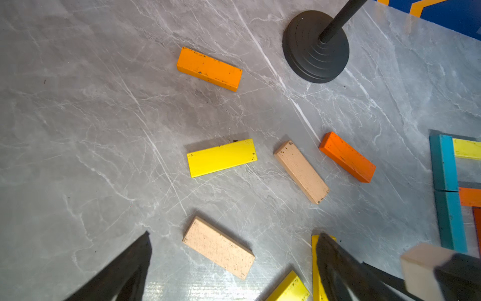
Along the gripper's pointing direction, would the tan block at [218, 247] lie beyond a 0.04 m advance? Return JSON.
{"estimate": true}
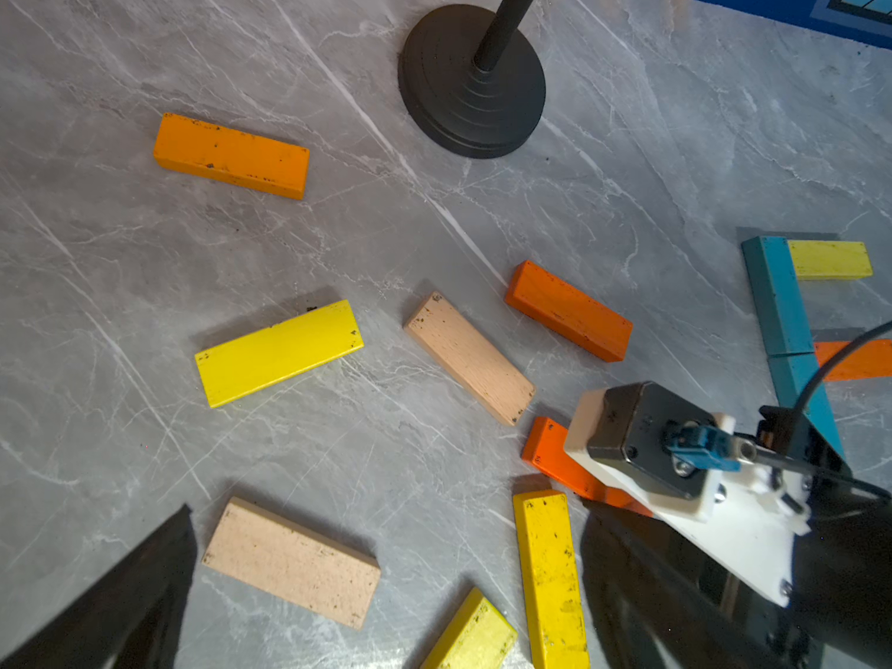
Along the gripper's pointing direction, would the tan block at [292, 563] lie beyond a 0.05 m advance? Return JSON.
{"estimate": true}
